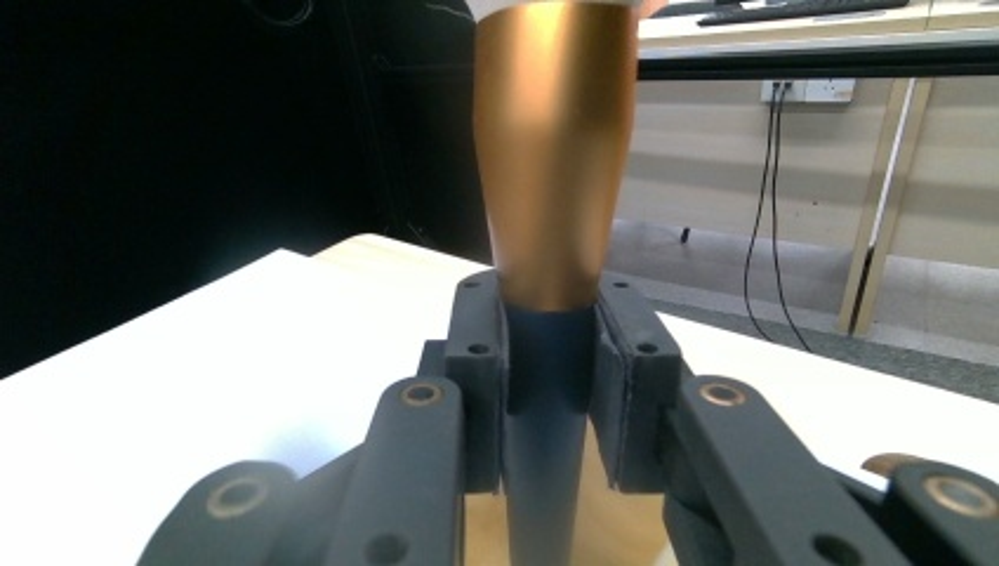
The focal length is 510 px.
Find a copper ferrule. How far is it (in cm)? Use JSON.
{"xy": [557, 48], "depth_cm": 7.2}
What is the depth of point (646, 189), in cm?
143.0
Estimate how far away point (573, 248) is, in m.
0.086
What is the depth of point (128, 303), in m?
1.067
